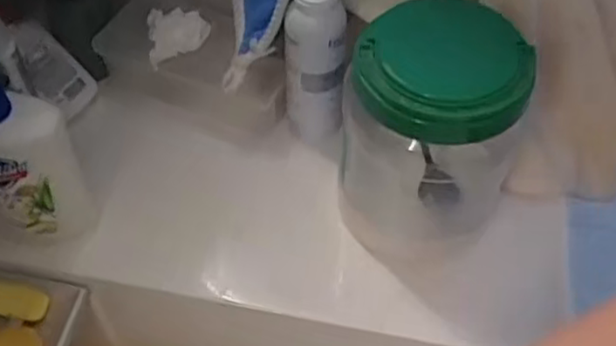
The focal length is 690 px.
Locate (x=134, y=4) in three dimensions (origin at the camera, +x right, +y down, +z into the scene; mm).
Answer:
(-171, -166, 674)

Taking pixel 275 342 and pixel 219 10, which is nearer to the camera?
pixel 275 342

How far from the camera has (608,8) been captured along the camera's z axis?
0.62 m

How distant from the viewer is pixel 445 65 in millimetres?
453

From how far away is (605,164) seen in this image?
2.216ft

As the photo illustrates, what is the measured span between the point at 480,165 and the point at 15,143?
334 millimetres

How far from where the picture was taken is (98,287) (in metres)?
0.57

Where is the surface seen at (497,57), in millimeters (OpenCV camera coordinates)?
(125, -77, 464)

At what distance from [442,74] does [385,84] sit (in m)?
0.04

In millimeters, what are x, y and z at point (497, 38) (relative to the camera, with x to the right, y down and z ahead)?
(127, -90, 471)

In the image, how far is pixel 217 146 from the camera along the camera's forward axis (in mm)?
647

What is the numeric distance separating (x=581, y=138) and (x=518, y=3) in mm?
158

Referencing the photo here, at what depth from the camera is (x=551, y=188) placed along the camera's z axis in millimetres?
626

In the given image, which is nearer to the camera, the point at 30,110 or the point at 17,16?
the point at 30,110

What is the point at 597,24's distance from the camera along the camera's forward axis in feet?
2.04

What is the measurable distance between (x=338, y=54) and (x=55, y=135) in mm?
229

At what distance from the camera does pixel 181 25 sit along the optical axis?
622 mm

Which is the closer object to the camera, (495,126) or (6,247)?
(495,126)

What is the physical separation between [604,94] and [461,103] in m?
0.28

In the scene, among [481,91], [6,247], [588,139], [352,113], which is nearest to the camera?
[481,91]

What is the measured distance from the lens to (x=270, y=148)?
63.8 centimetres

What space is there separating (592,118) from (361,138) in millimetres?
257

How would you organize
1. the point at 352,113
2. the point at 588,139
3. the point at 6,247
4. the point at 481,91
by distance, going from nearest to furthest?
the point at 481,91, the point at 352,113, the point at 6,247, the point at 588,139
